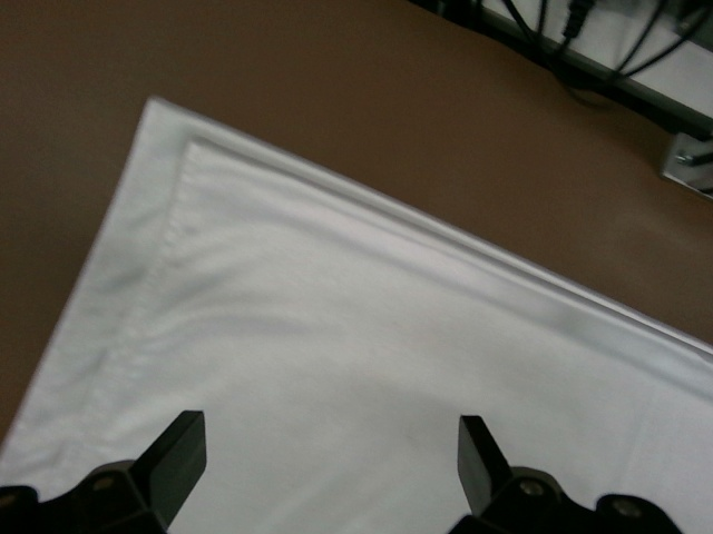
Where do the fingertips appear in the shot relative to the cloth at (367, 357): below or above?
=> below
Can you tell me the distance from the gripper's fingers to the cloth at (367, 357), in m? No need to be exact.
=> 0.19
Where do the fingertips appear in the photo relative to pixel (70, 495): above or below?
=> above
